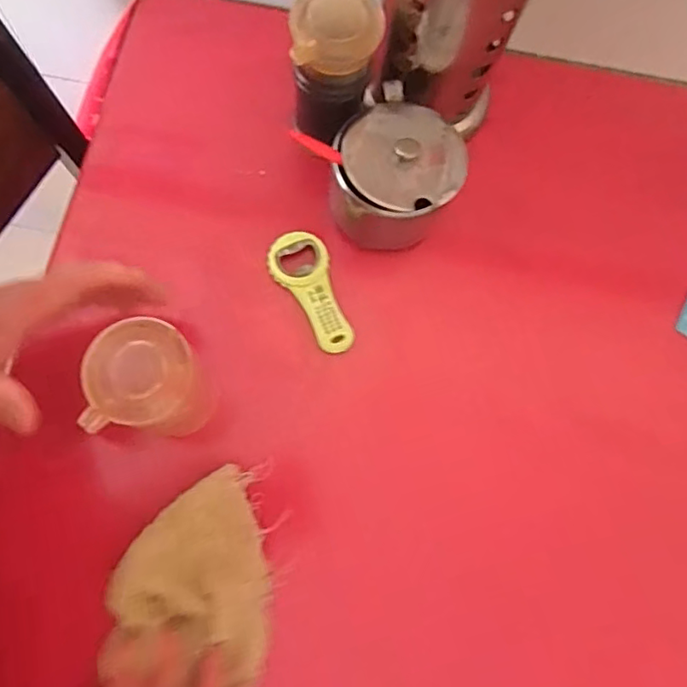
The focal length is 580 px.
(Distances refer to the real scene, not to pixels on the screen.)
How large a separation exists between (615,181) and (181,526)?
445 mm

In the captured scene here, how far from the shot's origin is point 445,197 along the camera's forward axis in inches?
15.90

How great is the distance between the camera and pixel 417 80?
444mm

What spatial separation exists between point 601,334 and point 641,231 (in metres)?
0.10

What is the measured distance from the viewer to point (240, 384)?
18.89 inches

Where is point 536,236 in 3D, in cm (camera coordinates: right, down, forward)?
(16.3, -9.5, 50.3)

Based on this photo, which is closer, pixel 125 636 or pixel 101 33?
pixel 125 636

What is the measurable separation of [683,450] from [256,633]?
33.8cm

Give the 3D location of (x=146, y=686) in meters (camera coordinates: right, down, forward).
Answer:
(-0.118, 0.200, 0.361)

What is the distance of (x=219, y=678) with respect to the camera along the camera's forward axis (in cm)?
38.3

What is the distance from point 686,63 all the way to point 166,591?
0.59 metres

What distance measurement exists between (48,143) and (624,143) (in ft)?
1.80

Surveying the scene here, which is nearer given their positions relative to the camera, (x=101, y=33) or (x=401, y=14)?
(x=401, y=14)

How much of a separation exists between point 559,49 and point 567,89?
3.8cm

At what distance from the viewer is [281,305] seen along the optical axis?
1.583ft

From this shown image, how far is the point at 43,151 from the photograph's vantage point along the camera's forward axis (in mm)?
560

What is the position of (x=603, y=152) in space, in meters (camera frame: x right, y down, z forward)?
(0.225, -0.170, 0.508)

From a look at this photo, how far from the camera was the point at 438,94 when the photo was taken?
0.44 m

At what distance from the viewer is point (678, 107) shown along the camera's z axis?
52.2cm

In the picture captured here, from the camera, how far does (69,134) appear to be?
0.59m
